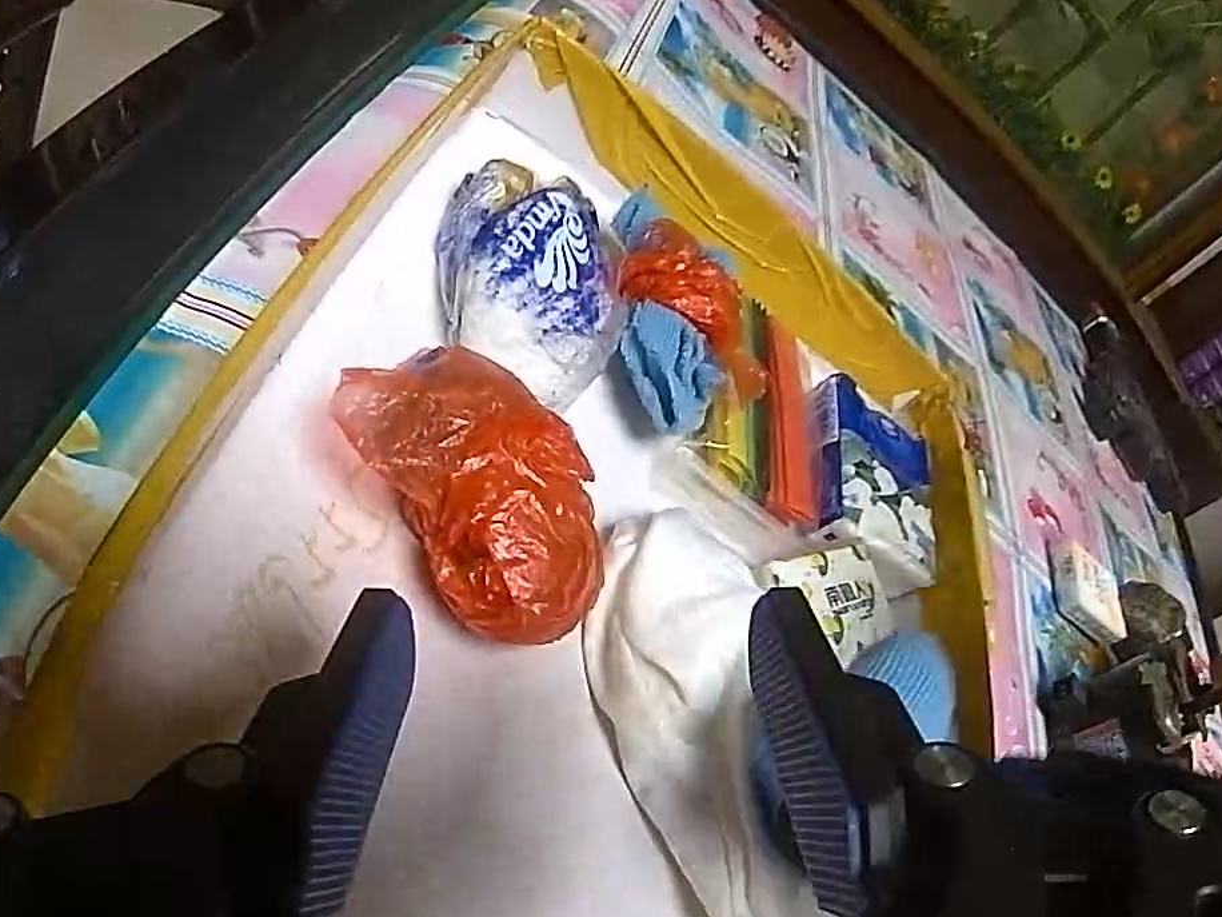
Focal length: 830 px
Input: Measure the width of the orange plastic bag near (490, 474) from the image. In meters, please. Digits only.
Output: 0.039
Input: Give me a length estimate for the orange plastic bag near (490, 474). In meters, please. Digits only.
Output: 0.065
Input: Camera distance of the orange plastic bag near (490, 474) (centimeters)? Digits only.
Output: 15.9
